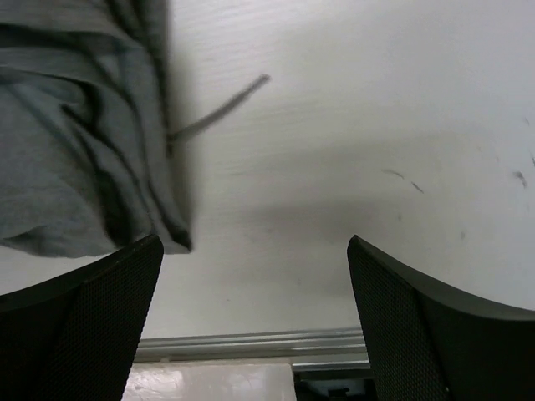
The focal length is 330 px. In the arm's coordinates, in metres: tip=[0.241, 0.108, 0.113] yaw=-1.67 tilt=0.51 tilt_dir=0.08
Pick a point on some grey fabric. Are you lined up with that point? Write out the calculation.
Grey fabric: pixel (86, 190)
Where the gripper would land: (273, 176)
Offset right in the image ≈ -0.117 m
Offset up in the image ≈ 0.000 m
Image right, in the arm's axes = (cos(yaw), sin(yaw)) = (cos(-1.67), sin(-1.67)) = (-0.099, -0.995)
Image up, in the arm's axes = (-sin(yaw), cos(yaw)) = (0.995, -0.099)
Move = offset right · image right + offset up · image up = -0.117 · (-0.099, -0.995) + 0.000 · (0.995, -0.099) = (0.012, 0.116) m
New position = tip + move = (0.241, 0.108) + (0.012, 0.116) = (0.253, 0.224) m
Length of the move = √(0.012² + 0.116²) = 0.117 m
Lined up (within 0.02 m)? 0.117 ≥ 0.02, so no
